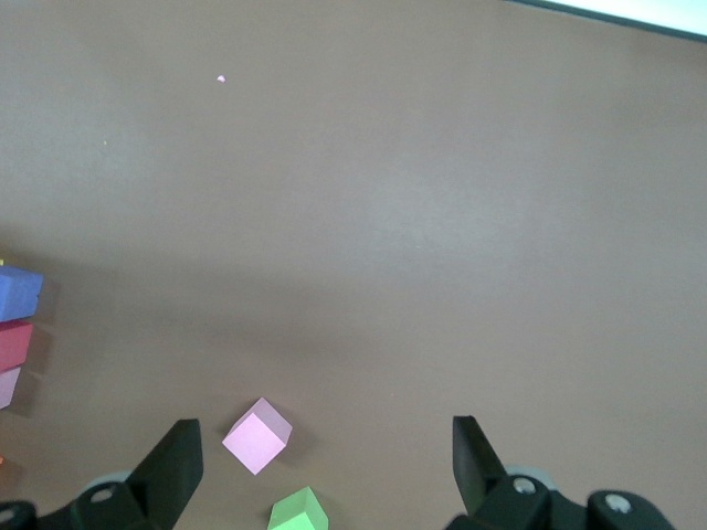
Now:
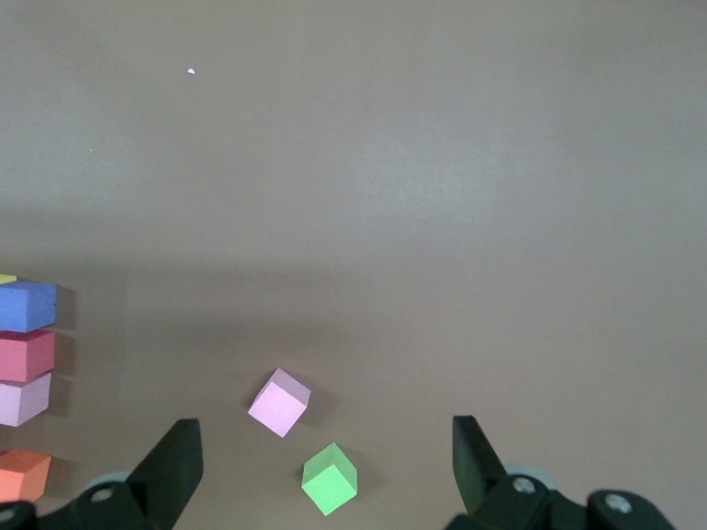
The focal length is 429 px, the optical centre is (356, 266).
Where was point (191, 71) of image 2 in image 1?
[221, 78]
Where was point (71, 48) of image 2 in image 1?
[103, 38]
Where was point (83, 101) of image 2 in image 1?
[106, 92]
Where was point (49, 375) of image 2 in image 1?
[17, 370]
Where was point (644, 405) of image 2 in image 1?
[645, 495]
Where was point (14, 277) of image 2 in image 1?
[2, 262]
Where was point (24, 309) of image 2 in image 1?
[5, 297]
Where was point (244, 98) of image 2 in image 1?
[271, 114]
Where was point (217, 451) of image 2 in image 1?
hidden
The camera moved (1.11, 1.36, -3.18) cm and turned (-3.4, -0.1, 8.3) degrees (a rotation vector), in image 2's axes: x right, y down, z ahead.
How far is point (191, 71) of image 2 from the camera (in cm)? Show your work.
Match in image 1: (221, 78)
Lens distortion: small
Corrected for the turn = (221, 78) rotated by (3.4, 0.1, -8.3) degrees = (190, 69)
Disparity in y = 69 - 71 = -2 px, too small to triangulate
Depth ~ 60.7 cm
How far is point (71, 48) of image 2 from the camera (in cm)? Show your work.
Match in image 1: (103, 38)
Lens distortion: small
Corrected for the turn = (103, 38) rotated by (3.4, 0.1, -8.3) degrees = (63, 45)
Disparity in x = 63 - 71 = -8 px, too small to triangulate
Depth ~ 60.4 cm
